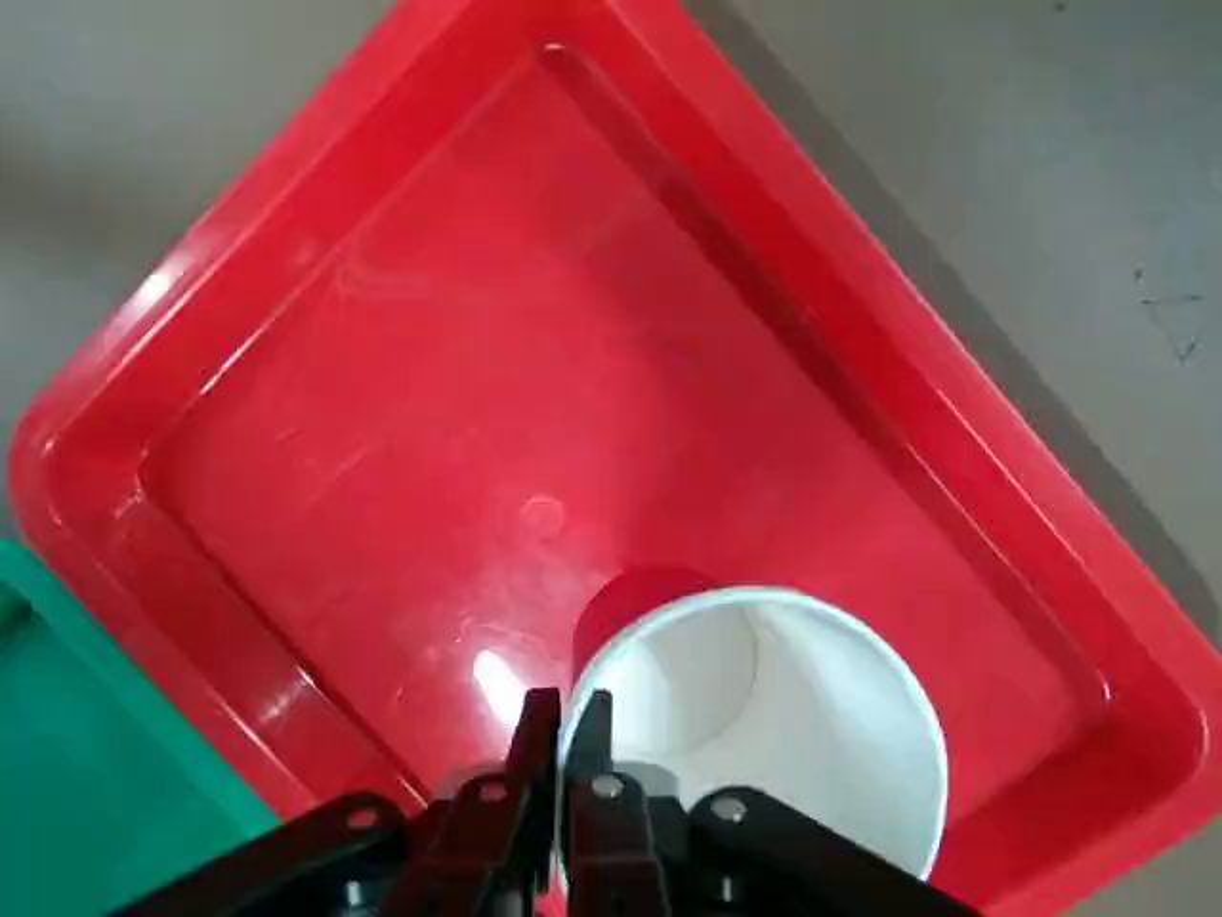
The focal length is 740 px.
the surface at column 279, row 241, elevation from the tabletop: 1 in
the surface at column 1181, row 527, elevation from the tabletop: 0 in
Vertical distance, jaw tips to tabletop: 4 in
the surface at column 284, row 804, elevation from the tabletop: 2 in
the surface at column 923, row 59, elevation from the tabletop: 0 in
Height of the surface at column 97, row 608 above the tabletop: 2 in
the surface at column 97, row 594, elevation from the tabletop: 2 in
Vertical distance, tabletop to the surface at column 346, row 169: 1 in
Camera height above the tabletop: 9 in
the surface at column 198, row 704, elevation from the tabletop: 2 in
